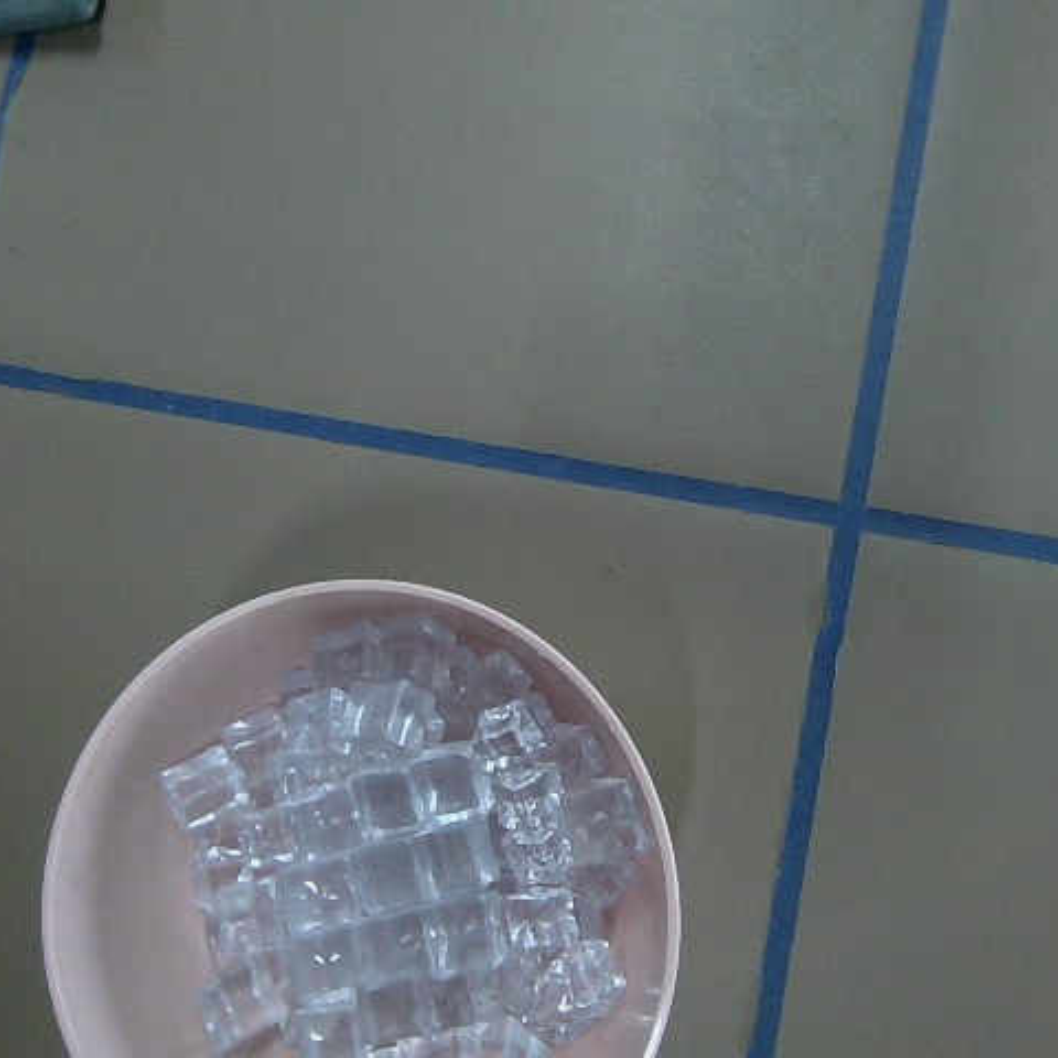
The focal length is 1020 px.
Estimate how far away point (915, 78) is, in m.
0.420
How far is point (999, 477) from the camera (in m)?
0.397
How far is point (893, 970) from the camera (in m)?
0.381
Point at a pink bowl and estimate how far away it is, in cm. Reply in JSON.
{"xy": [122, 931], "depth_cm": 35.0}
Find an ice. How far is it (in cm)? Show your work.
Position in the image: (206, 783)
Opposite edges: (191, 759), (217, 810)
Apparent span = sqrt((217 - 191)^2 + (810 - 759)^2) = 57 px
Real span ≈ 2.1 cm
Distance = focal length * real span / apparent span = 1020 * 2.1 / 57 = 37.6 cm
